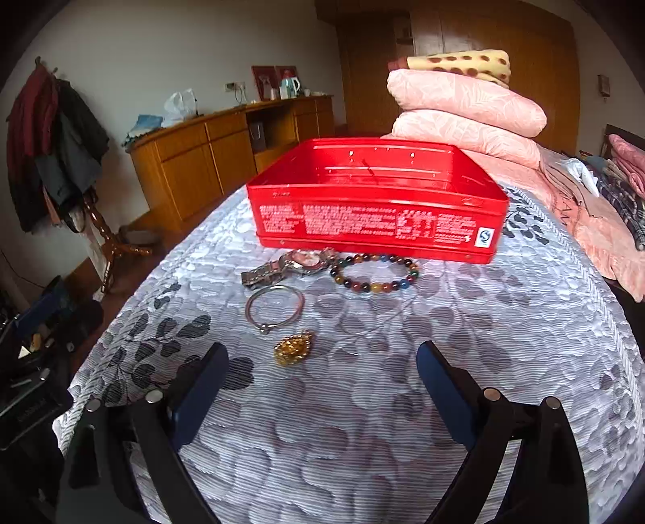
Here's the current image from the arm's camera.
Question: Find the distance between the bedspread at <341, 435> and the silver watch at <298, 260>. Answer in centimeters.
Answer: That's roughly 13.8 centimeters.

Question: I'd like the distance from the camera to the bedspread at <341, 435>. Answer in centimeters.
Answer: Its depth is about 11.2 centimeters.

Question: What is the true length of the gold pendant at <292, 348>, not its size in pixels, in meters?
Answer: Probably 0.025 meters.

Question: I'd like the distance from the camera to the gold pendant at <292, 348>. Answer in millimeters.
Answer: Close to 155 millimeters.

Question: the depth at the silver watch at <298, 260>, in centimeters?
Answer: Estimated at 20.6 centimeters.

